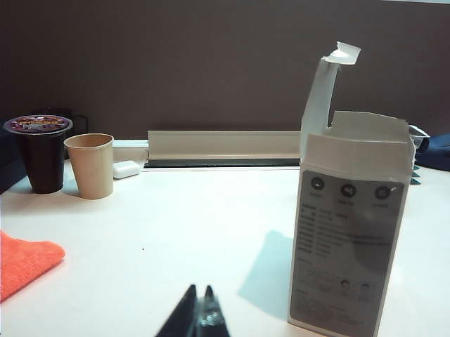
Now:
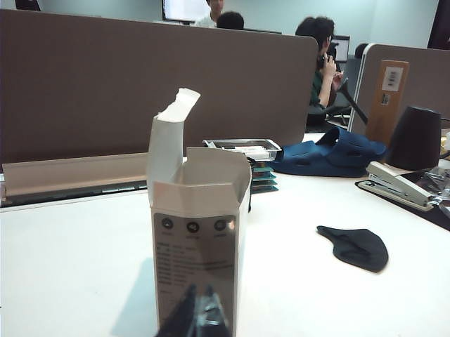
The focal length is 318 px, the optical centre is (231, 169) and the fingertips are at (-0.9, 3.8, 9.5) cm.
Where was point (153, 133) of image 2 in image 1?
[317, 77]
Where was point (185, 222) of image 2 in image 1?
[340, 183]
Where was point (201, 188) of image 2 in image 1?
[367, 144]
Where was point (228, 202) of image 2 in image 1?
[399, 165]
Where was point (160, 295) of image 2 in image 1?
[297, 262]
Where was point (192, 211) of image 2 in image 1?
[351, 171]
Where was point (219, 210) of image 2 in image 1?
[384, 174]
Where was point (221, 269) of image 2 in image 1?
[375, 246]
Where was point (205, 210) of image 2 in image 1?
[368, 172]
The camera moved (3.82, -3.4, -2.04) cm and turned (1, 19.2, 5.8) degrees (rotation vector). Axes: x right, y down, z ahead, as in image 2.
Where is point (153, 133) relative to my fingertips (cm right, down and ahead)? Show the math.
In image 1: (317, 77)
Lens distortion: small
With the camera's turn undone = (317, 77) rotated by (-1, -19.2, -5.8) degrees = (199, 83)
Parallax in y = 83 − 133 = -50 px
Pixels from centre = 83 − 169 = -86 px
Depth = (focal length × move down − pixels from centre × move ahead) ÷ parallax = (318 × (-3.4) − (-86) × (-2.04)) ÷ (-50) = (-1081.2 − 175.44) ÷ (-50) = -1256.64 ÷ (-50) = 25.1 cm
Right of the camera = (x − centre x) × depth ÷ focal length = (153 − 231) × 25.1 ÷ 318 = -6.2 cm
Down from the camera = (y − centre y) × depth ÷ focal length = (133 − 169) × 25.1 ÷ 318 = -2.8 cm
Offset = (right, down, depth) − fingertips = (-6.2, -2.8, 25.1) − (-0.9, 3.8, 9.5) = (-5.3, -6.6, 15.6) cm
Between the fingers? no
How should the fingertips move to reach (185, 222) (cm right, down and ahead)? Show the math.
In image 1: (340, 183)
Lens distortion: small
With the camera's turn undone = (340, 183) rotated by (-1, -19.2, -5.8) degrees = (231, 182)
Parallax in x = 231 − 185 = 46 px
Pixels from centre = 231 − 231 = 0 px
Depth = (focal length × move right − pixels from centre × move ahead) ÷ parallax = (318 × 3.82 − 0 × (-2.04)) ÷ 46 = (1214.76 − 0) ÷ 46 = 1214.76 ÷ 46 = 26.4 cm
Right of the camera = (x − centre x) × depth ÷ focal length = (185 − 231) × 26.4 ÷ 318 = -3.8 cm
Down from the camera = (y − centre y) × depth ÷ focal length = (222 − 169) × 26.4 ÷ 318 = 4.4 cm
Offset = (right, down, depth) − fingertips = (-3.8, 4.4, 26.4) − (-0.9, 3.8, 9.5) = (-2.9, 0.6, 16.9) cm
Between the fingers? no
